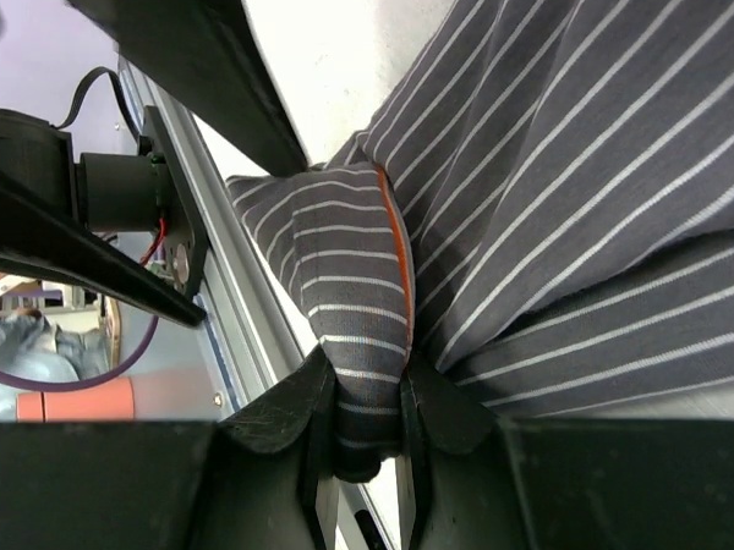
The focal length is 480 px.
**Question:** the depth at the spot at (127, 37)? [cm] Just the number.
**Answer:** 12.1

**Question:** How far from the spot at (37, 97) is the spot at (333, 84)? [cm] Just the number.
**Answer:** 58.8

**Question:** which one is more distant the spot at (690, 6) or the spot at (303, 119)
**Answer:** spot at (303, 119)

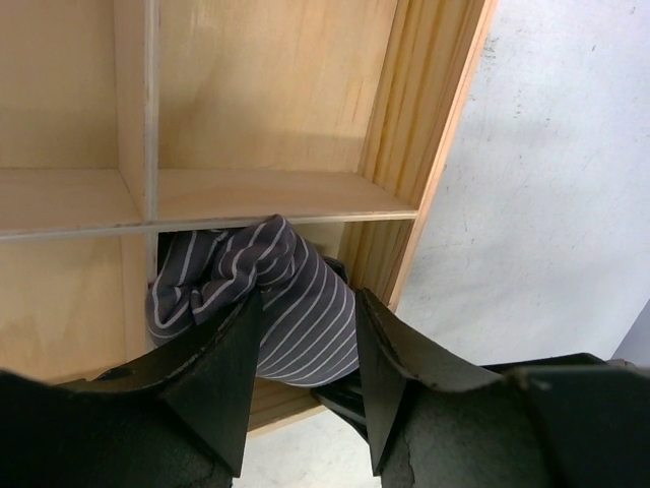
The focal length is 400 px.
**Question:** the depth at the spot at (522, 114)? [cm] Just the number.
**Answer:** 25.6

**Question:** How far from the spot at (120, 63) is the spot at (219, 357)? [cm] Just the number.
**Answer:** 9.4

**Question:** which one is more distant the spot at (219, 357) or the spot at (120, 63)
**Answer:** spot at (120, 63)

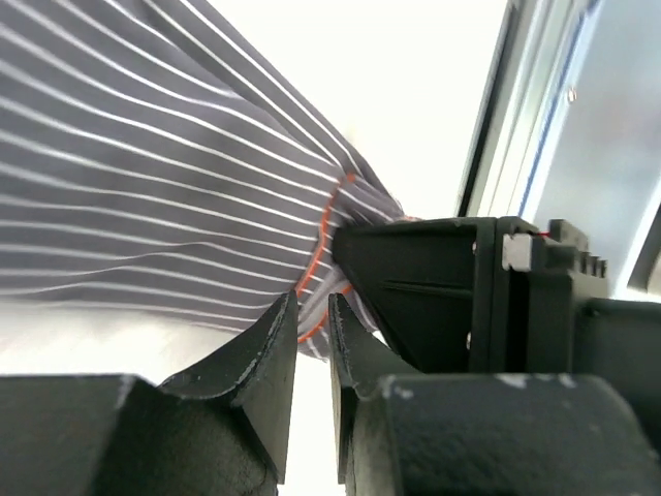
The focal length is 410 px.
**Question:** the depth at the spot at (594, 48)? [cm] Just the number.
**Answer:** 32.0

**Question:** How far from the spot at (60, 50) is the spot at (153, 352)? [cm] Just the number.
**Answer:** 10.7

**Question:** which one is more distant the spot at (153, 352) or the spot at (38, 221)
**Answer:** spot at (153, 352)

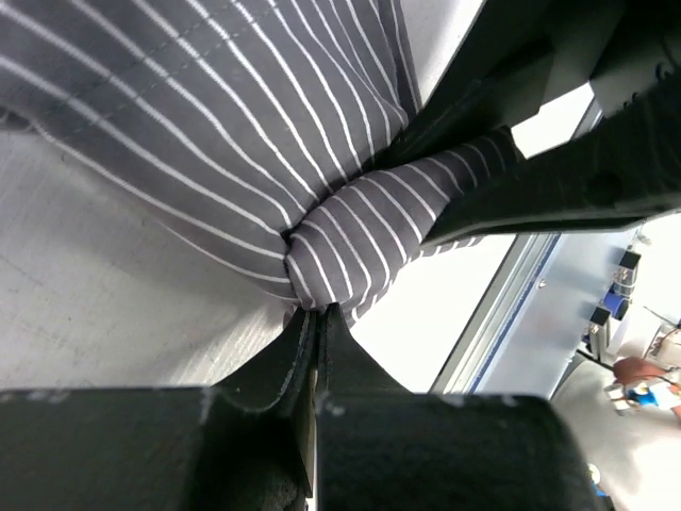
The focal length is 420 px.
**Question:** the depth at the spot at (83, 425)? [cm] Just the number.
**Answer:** 3.2

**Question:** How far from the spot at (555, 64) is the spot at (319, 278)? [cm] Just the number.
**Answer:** 9.4

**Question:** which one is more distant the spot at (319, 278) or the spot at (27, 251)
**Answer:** spot at (319, 278)

